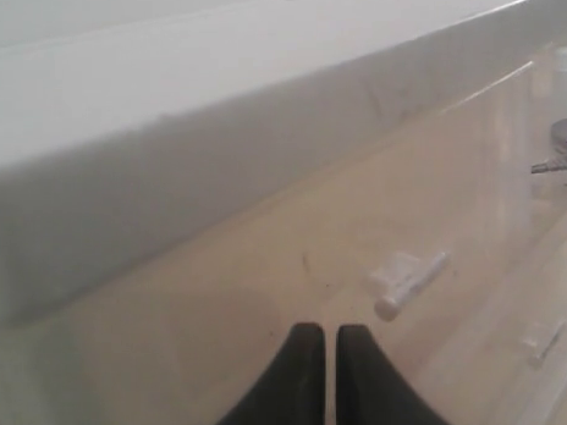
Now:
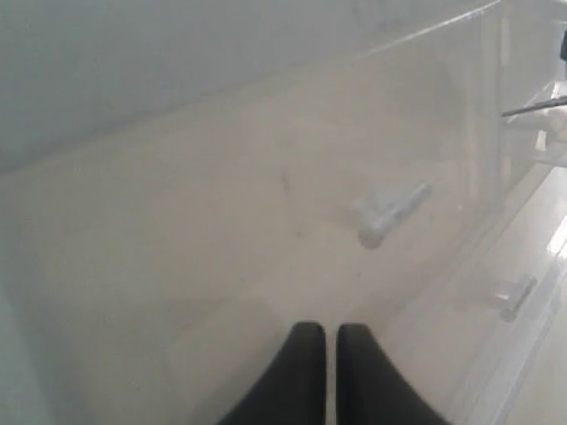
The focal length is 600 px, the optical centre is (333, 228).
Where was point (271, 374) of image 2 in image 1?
on the gripper
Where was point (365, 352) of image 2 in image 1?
on the gripper
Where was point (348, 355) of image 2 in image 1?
on the gripper
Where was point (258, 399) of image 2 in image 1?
on the gripper
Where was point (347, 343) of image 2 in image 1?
on the gripper
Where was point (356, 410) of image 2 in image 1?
on the gripper
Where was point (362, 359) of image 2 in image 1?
on the gripper
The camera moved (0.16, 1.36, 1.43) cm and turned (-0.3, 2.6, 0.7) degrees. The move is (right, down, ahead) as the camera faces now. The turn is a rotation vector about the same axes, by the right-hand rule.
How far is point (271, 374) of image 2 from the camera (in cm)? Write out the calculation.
In image 1: it moves with the camera, so can't triangulate
Depth ≈ 9.2 cm
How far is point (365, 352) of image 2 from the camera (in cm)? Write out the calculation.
In image 1: it moves with the camera, so can't triangulate
Depth ≈ 10.1 cm
